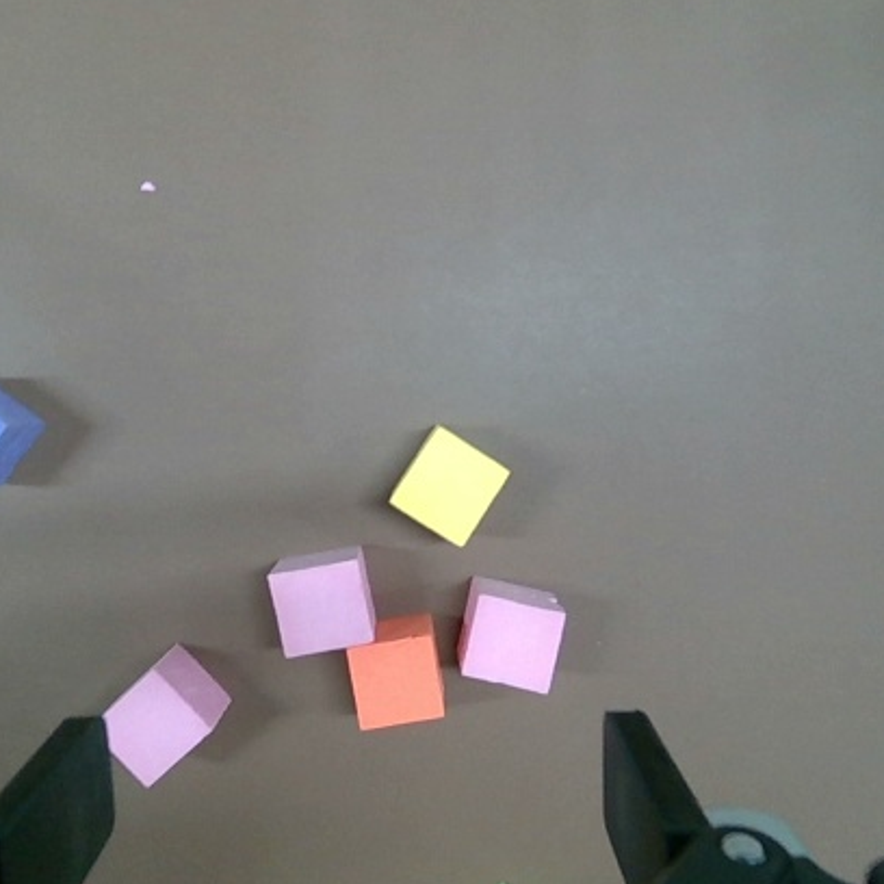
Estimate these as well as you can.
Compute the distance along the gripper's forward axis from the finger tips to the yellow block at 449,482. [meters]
Something like 0.409 m.
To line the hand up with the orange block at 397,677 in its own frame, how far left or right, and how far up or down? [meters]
Shift 0.003 m to the right and 0.165 m down.
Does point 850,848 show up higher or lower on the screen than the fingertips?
In the shot, point 850,848 appears lower than the fingertips.
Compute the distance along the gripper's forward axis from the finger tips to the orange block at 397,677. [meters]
Something like 0.398 m.
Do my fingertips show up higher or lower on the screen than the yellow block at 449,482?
In the picture, the fingertips appear lower than the yellow block at 449,482.
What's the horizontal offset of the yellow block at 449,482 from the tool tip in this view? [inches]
From here, 1.5 in to the right.
